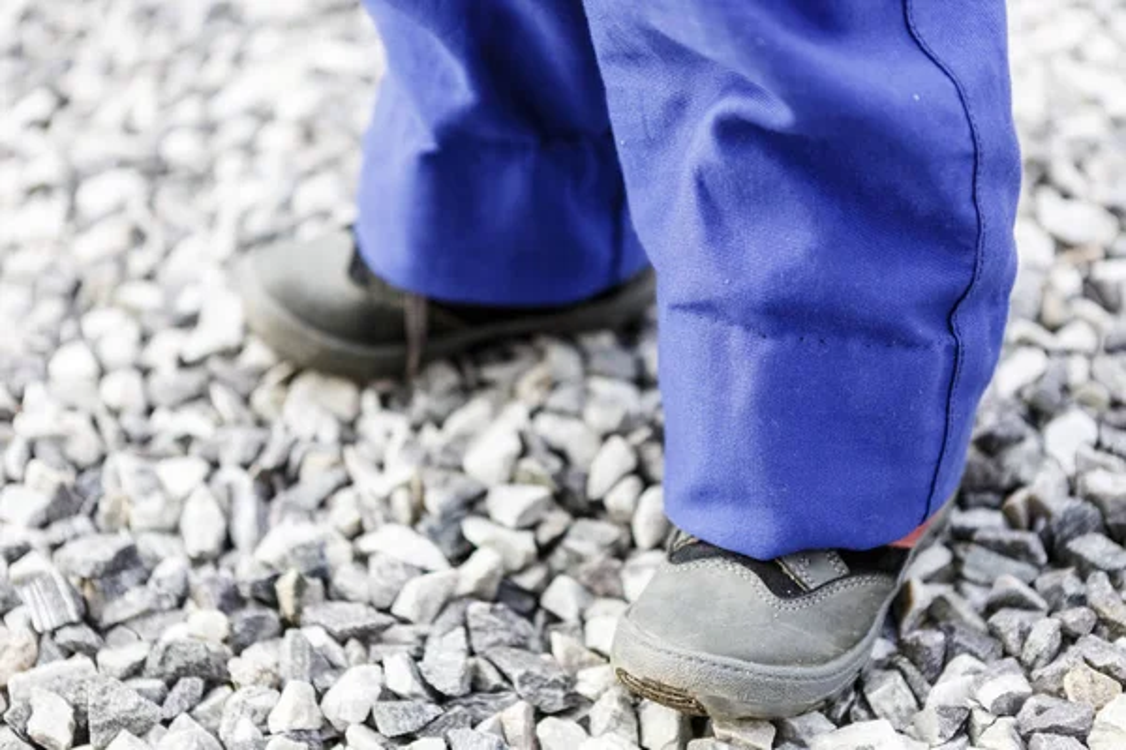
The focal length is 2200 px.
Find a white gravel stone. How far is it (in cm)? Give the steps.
Position in the image: (404, 546)
Opposite edges: (361, 537), (449, 561)
Size in the image = sqrt((449 - 361)^2 + (561 - 537)^2) = 91 px
Real size ≈ 5.3 cm
Depth = focal length * real size / size in the image = 2200 * 5.3 / 91 = 128.1 cm
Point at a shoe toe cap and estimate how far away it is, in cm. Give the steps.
Position in the image: (757, 614)
Opposite edges: (629, 610), (881, 619)
Size in the image = sqrt((881 - 629)^2 + (619 - 610)^2) = 252 px
Real size ≈ 13.1 cm
Depth = focal length * real size / size in the image = 2200 * 13.1 / 252 = 114.4 cm
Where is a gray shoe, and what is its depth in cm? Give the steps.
Position in the image: (389, 317)
Opposite edges: (243, 299), (640, 314)
Size in the image = sqrt((640 - 243)^2 + (314 - 299)^2) = 397 px
Real size ≈ 25.3 cm
Depth = focal length * real size / size in the image = 2200 * 25.3 / 397 = 140.2 cm
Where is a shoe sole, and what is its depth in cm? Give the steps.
Position in the image: (441, 345)
Opposite edges: (258, 334), (644, 312)
Size in the image = sqrt((644 - 258)^2 + (334 - 312)^2) = 387 px
Real size ≈ 24.7 cm
Depth = focal length * real size / size in the image = 2200 * 24.7 / 387 = 140.4 cm
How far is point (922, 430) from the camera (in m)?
1.13
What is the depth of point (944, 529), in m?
1.26
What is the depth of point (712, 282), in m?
1.09
